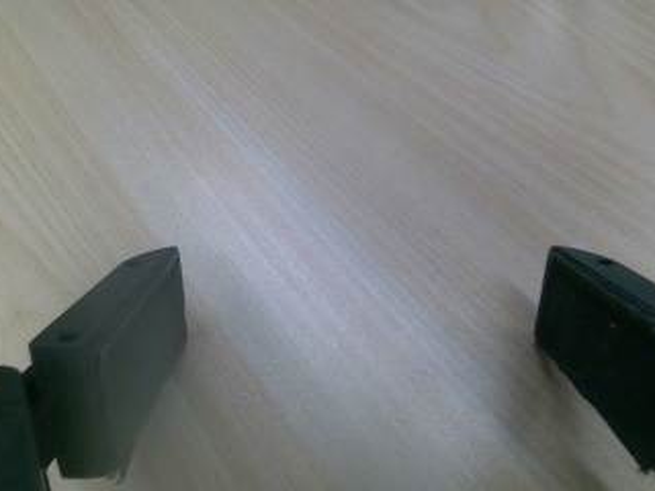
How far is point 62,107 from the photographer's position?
0.138 metres

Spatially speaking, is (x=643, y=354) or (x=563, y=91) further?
(x=563, y=91)

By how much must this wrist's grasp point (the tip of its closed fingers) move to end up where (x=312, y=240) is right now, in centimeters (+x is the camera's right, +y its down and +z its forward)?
(-1.1, -0.8, 0.2)

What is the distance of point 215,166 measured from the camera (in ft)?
0.415

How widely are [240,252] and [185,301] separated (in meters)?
0.018

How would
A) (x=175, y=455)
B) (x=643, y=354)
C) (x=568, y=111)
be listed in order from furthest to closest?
(x=568, y=111), (x=175, y=455), (x=643, y=354)

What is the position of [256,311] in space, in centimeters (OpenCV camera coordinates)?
(-1.7, 1.6, 10.6)

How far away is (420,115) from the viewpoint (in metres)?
0.136

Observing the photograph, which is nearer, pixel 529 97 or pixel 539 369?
pixel 539 369

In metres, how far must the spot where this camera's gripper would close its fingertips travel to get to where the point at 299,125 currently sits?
0.050

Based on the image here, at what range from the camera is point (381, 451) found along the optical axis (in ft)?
0.300

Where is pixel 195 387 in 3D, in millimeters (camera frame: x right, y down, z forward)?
(-29, 31, 97)

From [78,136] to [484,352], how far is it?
0.128 metres

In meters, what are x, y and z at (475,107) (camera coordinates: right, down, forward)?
(0.046, -0.043, 0.137)

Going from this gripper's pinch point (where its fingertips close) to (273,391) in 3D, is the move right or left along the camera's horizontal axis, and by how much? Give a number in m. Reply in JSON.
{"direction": "left", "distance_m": 0.019}

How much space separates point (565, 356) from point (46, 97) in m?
0.161

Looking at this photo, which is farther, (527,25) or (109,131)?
(527,25)

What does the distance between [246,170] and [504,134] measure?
0.251 feet

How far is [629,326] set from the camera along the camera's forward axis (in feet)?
0.221

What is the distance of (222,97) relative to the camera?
140mm

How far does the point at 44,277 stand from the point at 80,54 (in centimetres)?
8.5

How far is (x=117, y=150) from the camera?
0.129 meters

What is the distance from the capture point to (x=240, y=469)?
3.54 inches

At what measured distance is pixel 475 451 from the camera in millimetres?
91

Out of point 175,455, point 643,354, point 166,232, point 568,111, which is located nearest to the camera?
point 643,354

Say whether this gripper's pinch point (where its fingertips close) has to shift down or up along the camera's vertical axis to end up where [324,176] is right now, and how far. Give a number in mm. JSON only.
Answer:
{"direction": "up", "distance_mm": 26}

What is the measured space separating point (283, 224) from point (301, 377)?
40 millimetres
